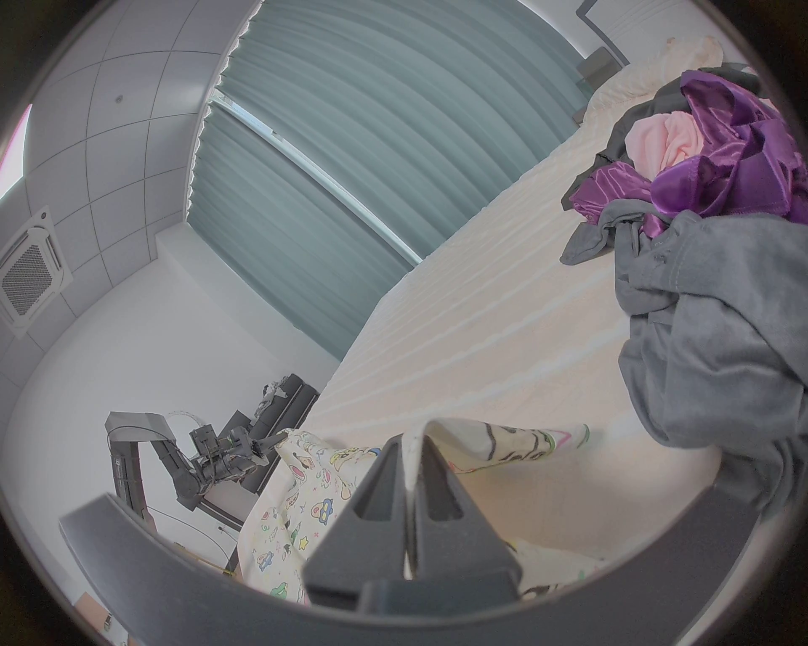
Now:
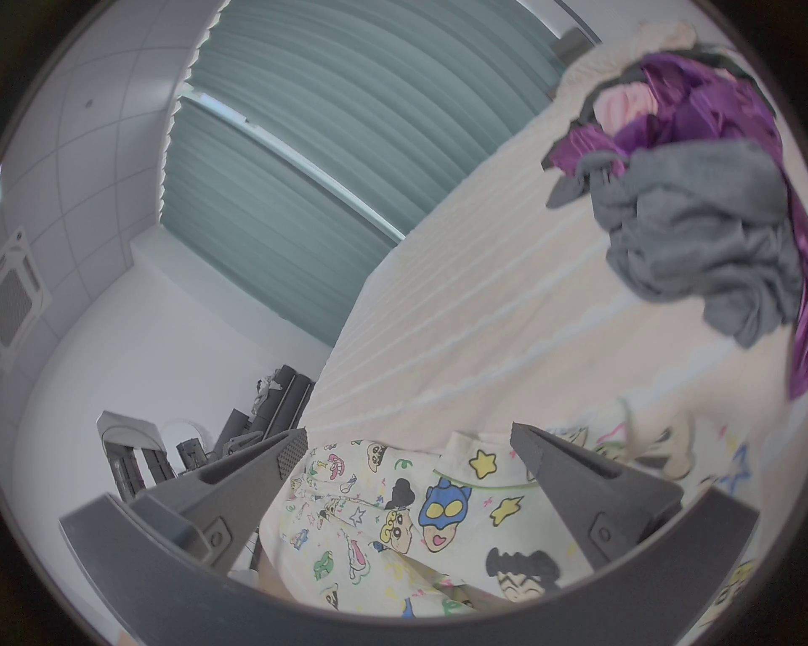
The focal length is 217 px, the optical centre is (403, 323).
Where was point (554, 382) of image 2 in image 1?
[514, 507]
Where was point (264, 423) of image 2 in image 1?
[264, 429]
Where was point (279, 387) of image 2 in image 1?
[284, 395]
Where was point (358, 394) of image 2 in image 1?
[342, 434]
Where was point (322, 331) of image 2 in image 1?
[333, 344]
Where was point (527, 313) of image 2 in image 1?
[512, 405]
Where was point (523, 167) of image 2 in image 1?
[543, 202]
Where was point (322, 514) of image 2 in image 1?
[287, 549]
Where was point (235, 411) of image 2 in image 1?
[237, 413]
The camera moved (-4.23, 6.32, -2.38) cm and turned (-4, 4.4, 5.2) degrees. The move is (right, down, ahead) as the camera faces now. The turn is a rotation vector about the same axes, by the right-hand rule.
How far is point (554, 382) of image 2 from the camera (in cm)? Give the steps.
Match in image 1: (514, 507)
Lens distortion: too large to triangulate
Estimated depth: about 14.8 cm
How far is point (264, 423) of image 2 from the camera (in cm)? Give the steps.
Match in image 1: (264, 429)
Lens distortion: too large to triangulate
Estimated depth: about 161.7 cm
